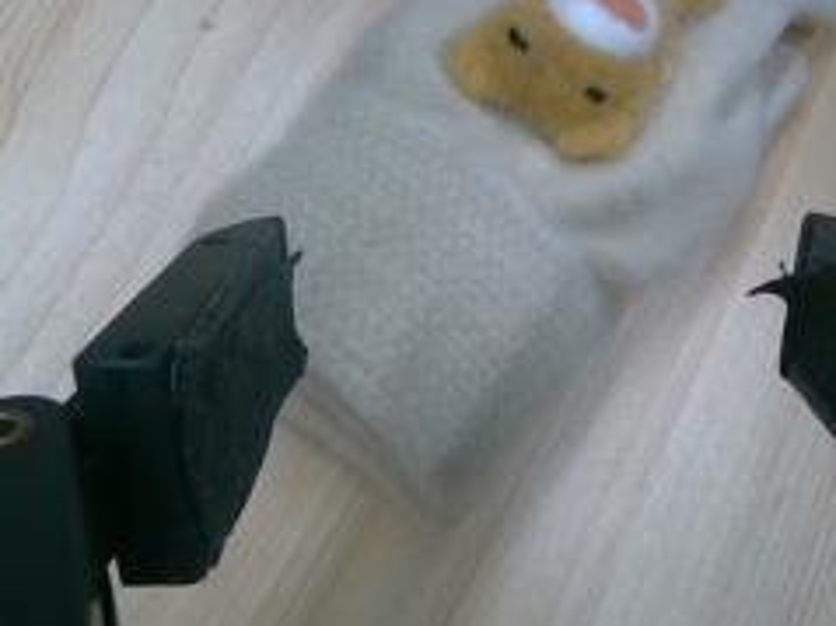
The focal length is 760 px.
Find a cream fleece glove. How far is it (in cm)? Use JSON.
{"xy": [480, 246], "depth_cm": 14.2}
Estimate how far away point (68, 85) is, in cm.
18.1
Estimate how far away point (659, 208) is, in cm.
16.1
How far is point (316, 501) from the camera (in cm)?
15.9
